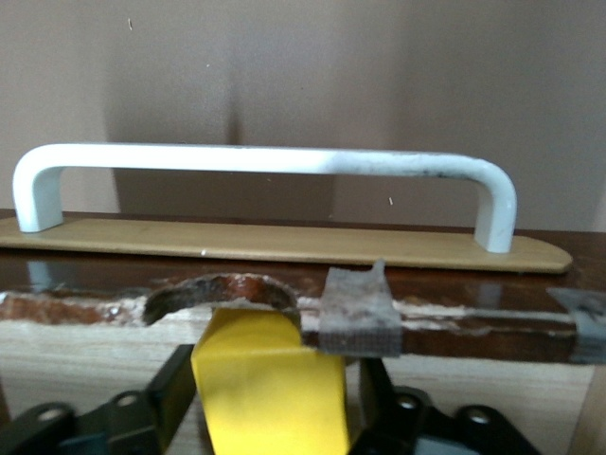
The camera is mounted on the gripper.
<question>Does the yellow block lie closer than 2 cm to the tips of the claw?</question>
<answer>no</answer>
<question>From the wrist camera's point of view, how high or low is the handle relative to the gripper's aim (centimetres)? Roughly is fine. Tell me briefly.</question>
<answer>8 cm up.</answer>
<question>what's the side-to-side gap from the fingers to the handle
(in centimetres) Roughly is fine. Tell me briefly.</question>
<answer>For the handle: 8 cm to the left.</answer>
